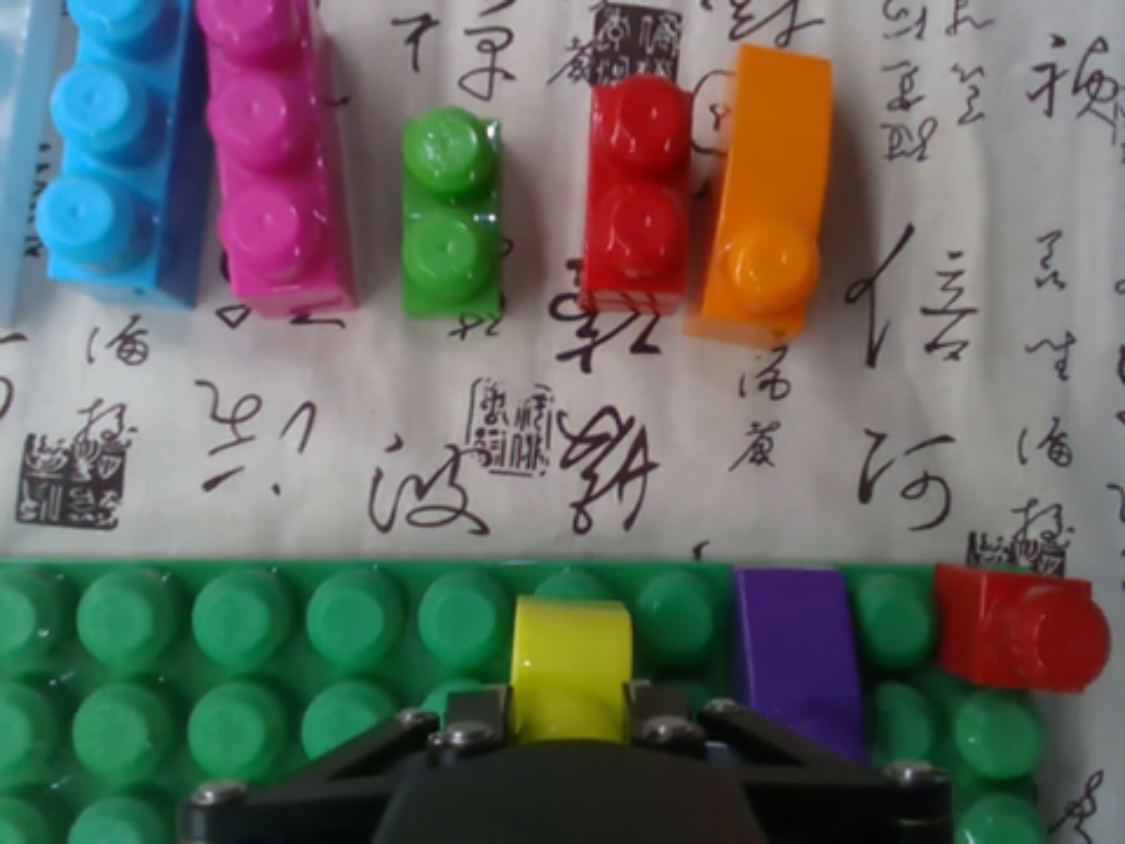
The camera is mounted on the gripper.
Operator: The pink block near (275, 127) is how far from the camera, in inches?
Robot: 11.6
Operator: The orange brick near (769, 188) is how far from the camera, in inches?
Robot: 12.7
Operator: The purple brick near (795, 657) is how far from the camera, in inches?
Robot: 11.7
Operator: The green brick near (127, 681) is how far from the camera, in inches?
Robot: 12.0
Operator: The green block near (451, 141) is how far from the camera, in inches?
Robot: 12.5
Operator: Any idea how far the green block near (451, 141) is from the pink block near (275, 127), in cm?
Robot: 5.1
